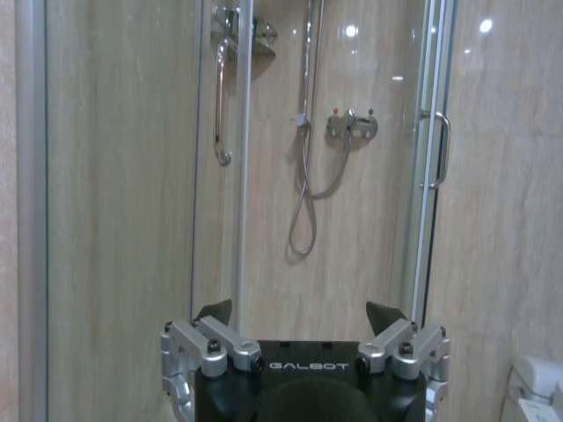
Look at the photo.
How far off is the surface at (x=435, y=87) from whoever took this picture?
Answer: About 75.9 centimeters.
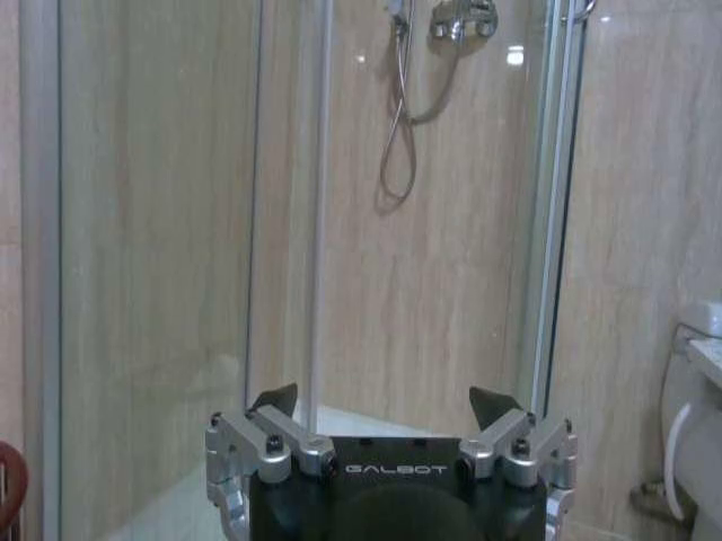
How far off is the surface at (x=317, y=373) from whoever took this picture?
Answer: About 132.0 centimeters.
